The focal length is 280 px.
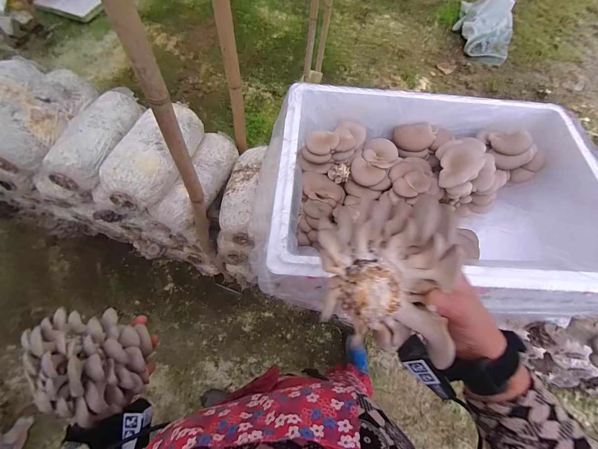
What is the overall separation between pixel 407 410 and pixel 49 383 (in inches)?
52.29

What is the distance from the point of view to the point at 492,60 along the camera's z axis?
85.79 inches

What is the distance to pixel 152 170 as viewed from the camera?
69.8cm

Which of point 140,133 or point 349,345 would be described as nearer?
point 140,133

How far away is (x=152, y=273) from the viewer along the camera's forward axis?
4.552 ft

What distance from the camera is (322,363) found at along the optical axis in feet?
4.07

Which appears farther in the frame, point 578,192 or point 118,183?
point 118,183

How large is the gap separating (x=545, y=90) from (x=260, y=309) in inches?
100.41

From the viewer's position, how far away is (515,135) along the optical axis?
573 millimetres

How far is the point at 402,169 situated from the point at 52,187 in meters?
0.91

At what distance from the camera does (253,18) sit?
221.8cm

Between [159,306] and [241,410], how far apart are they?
48.42 inches

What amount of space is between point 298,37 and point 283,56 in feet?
0.88

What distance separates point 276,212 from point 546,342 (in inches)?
30.51

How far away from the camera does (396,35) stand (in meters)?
2.23

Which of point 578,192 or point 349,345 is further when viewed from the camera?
point 349,345

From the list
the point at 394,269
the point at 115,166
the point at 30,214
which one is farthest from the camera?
the point at 30,214

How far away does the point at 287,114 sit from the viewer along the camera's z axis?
1.773 feet

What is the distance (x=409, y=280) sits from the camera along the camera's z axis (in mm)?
227

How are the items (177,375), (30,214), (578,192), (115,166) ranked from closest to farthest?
(578,192)
(115,166)
(177,375)
(30,214)

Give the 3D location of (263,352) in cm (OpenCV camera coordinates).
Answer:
(-16.0, 58.0, 125.6)

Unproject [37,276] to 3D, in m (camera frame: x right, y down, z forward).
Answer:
(-1.319, 0.263, 1.396)

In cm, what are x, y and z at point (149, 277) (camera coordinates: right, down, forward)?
(-75.0, 26.6, 138.2)
